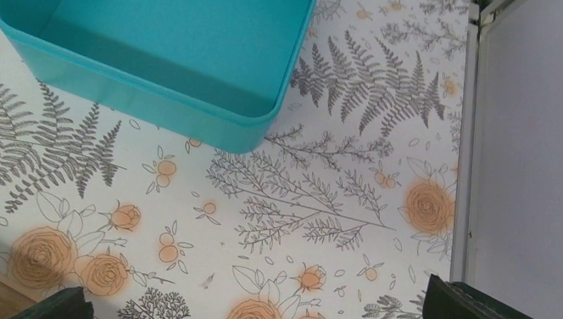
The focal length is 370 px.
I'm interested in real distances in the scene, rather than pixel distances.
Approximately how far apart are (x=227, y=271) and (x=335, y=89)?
17.7 cm

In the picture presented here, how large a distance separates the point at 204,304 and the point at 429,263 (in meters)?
0.178

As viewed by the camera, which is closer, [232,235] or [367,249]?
[232,235]

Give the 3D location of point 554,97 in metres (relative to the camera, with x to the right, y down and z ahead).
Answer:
(0.236, -0.053, 0.331)

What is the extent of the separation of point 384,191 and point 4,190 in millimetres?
277

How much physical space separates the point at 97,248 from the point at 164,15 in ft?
0.622

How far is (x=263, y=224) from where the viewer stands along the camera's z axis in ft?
0.874

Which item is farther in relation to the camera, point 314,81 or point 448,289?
point 314,81

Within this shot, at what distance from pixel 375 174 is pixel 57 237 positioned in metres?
0.240

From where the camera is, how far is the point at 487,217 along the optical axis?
0.354m

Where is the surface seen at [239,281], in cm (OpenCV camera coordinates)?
(-3.0, 8.5, 24.9)

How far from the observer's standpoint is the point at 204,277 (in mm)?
244

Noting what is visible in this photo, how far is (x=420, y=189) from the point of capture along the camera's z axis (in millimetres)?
311

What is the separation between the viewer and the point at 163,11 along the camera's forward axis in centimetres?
29.8

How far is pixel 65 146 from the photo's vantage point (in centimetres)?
24.6

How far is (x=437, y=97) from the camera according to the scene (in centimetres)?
34.7

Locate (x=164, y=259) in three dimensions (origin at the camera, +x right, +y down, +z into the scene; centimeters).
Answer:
(-8.0, 6.8, 24.0)

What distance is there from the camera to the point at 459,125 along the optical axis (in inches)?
13.54

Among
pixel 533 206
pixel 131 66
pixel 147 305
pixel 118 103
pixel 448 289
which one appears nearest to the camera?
pixel 448 289

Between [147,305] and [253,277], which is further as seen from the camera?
[253,277]

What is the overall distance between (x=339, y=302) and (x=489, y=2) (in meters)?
0.379

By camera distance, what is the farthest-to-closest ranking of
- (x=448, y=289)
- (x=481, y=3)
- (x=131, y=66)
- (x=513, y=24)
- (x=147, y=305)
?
(x=481, y=3), (x=513, y=24), (x=131, y=66), (x=147, y=305), (x=448, y=289)

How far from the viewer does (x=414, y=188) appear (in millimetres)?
310
